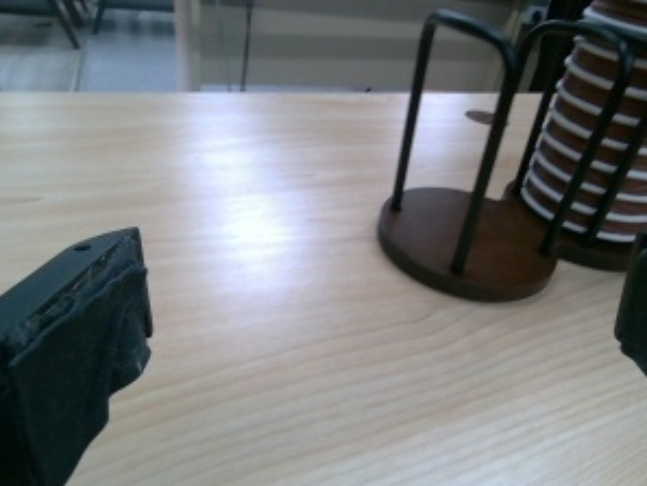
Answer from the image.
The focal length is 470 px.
Query: How far away does the spot at x=269, y=116 sit from the point where this was shot? Use cm. Just the number.
Result: 44.3
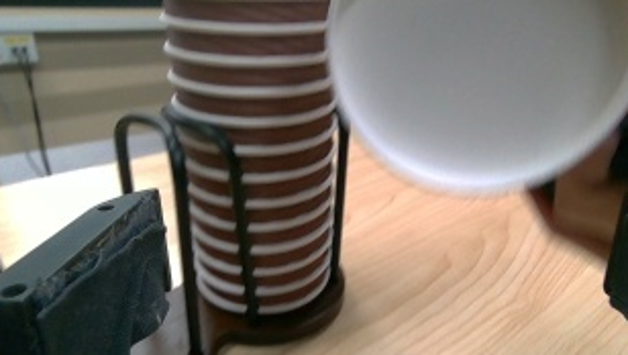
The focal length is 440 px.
Query: How far away does the spot at x=174, y=158 sit from the point where this was shot? Use cm. Just the number.
Result: 19.6
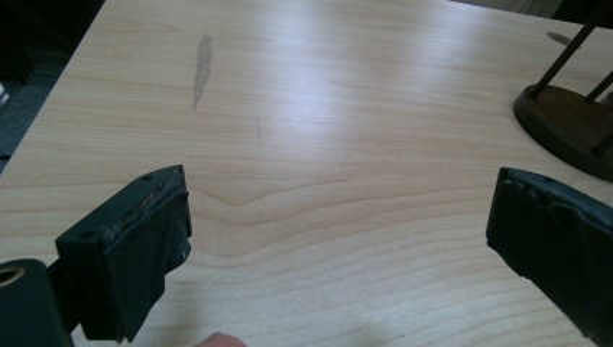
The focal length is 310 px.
Query: How far away does the spot at x=460, y=266 sit from the point where this was shot? Use cm. Just the number.
Result: 14.3
